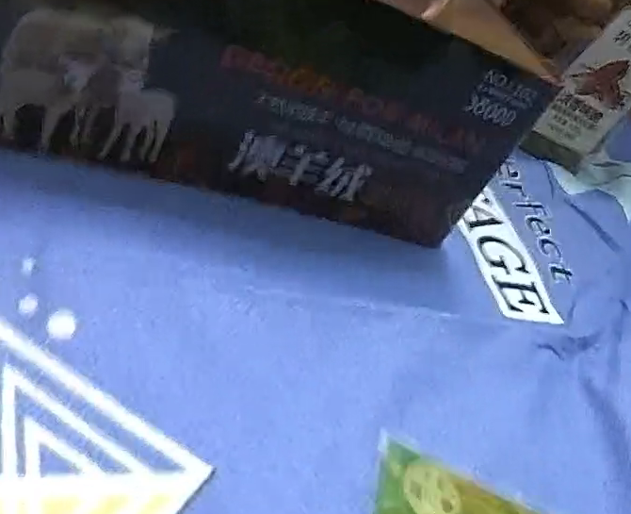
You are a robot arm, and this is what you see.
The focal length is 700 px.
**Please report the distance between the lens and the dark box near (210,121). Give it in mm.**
214 mm

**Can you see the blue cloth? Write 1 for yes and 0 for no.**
1

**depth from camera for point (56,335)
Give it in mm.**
161 mm

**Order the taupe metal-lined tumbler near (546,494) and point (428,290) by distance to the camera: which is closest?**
Taupe metal-lined tumbler not visible

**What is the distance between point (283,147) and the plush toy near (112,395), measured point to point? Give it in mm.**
Not in view

